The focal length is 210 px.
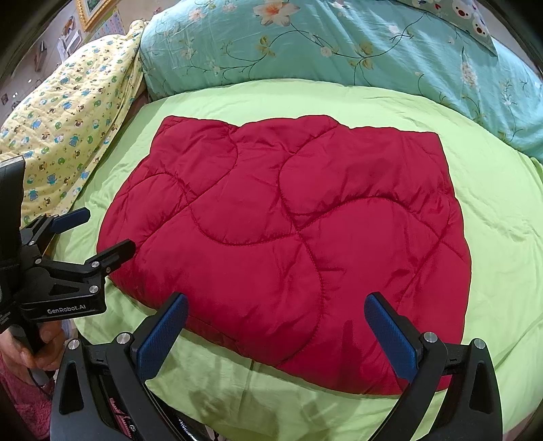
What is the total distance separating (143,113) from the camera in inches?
22.86

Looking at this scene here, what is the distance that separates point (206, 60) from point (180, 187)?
0.533 meters

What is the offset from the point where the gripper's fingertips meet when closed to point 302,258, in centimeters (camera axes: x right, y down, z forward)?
(2.1, -1.5, 3.8)

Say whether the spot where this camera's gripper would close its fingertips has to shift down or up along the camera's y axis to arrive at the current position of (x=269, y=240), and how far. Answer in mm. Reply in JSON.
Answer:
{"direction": "up", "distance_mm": 30}

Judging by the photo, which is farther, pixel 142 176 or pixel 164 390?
pixel 142 176

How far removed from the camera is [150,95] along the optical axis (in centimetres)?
61.1

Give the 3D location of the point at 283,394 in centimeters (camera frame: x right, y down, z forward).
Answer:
(0.9, 17.3, 17.5)

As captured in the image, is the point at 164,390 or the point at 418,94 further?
the point at 418,94

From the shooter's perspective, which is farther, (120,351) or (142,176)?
(142,176)

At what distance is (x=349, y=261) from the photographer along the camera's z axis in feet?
0.507

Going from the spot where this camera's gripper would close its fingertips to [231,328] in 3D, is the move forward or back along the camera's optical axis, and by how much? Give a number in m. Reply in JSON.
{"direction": "forward", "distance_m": 0.025}

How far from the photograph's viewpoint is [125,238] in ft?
0.714

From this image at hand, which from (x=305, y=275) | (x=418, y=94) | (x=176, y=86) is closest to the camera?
(x=305, y=275)

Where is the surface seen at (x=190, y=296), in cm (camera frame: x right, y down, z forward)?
(-7.3, 5.6, 16.6)

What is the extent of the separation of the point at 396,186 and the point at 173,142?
30.1cm

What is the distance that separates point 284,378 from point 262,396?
0.118 feet

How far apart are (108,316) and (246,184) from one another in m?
0.300

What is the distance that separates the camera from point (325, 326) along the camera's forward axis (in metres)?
0.140

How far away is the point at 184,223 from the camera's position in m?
0.206

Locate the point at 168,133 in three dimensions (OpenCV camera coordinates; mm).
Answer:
(-173, -159, 279)

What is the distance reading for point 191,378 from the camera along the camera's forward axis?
8.03 inches

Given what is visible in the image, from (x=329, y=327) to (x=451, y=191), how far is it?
0.212 meters

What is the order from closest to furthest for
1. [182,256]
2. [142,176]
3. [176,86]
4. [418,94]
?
[182,256] < [142,176] < [418,94] < [176,86]

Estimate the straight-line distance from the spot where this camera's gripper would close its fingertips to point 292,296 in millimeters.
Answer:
30

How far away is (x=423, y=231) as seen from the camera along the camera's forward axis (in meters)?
0.159

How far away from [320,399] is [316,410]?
1.5cm

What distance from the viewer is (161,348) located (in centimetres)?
7.0
